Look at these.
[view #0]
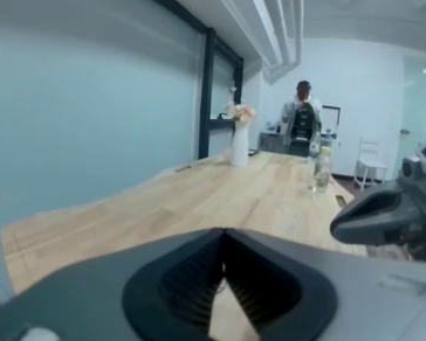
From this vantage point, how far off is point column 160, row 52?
1.037 m.

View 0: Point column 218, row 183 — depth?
Maybe 0.706 m.

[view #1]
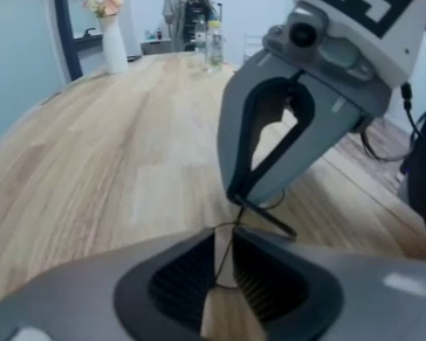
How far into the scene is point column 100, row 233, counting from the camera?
Approximately 0.152 m.

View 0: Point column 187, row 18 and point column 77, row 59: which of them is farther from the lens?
Point column 187, row 18, it's more distant.

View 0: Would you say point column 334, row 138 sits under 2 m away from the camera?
No

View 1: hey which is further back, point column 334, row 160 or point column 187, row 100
I think point column 187, row 100.

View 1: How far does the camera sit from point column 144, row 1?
Its depth is about 1.992 m.

